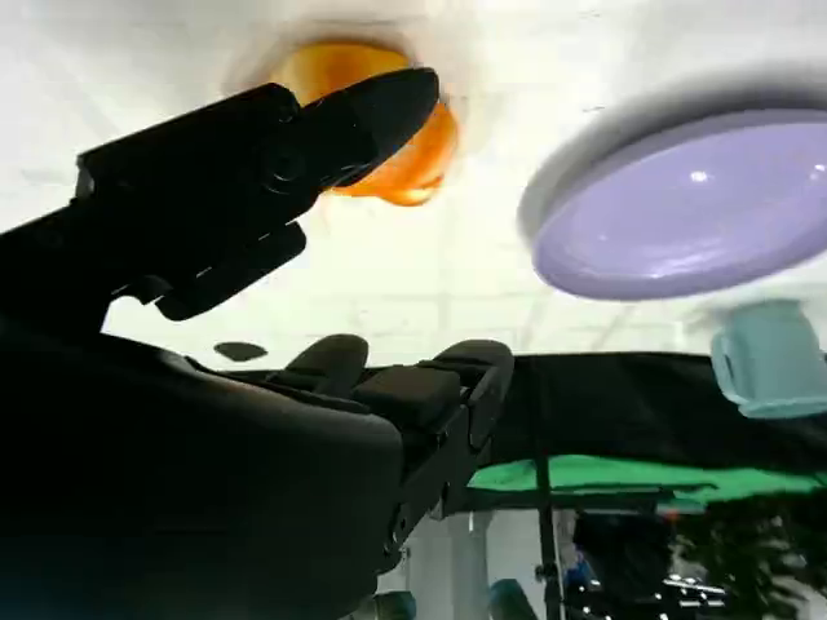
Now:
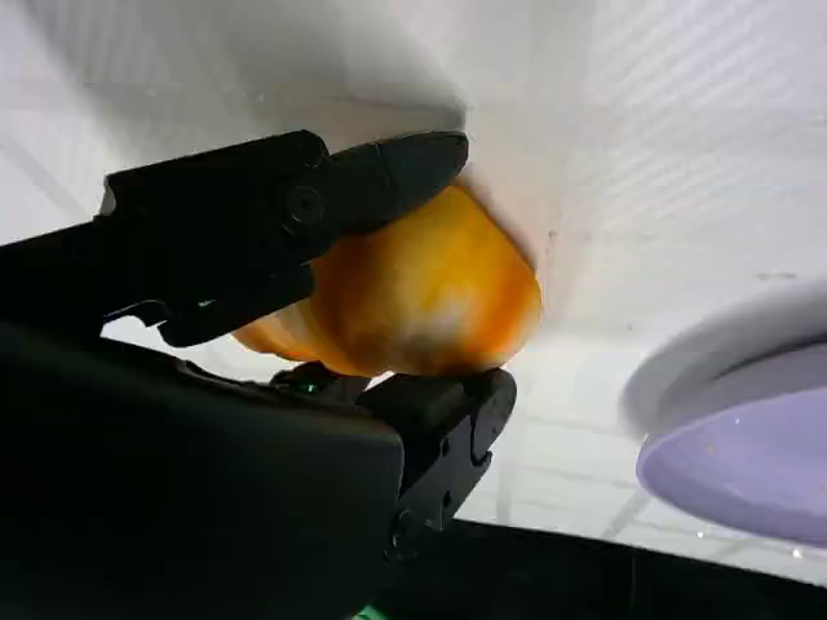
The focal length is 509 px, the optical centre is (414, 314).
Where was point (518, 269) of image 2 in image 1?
[450, 122]
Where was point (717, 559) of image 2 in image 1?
[595, 349]
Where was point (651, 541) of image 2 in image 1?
[550, 345]
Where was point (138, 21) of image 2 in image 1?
out of view
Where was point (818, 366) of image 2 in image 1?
[621, 159]
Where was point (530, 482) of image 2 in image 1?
[460, 310]
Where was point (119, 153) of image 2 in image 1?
[157, 73]
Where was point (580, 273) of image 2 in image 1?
[485, 123]
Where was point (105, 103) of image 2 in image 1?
[154, 36]
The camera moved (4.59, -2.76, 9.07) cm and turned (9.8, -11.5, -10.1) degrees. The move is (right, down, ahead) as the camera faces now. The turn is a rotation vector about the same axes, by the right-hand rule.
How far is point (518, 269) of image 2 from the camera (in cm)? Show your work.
Same point in image 1: (450, 122)
Lens distortion: small
Corrected for the turn = (450, 122) rotated by (-9.8, 11.5, 10.1) degrees = (577, 229)
Parallax in x = 577 − 518 = 59 px
Pixels from centre = 577 − 414 = 163 px
Depth = (focal length × move right − pixels from centre × move ahead) / parallax = (509 × 4.59 − 163 × 9.07) / 59 = (2336.31 − 1478.41) / 59 = 857.9 / 59 = 14.5 cm
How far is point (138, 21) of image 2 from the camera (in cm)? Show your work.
Same point in image 1: out of view, so can't triangulate
Estimated depth ≈ 11.9 cm
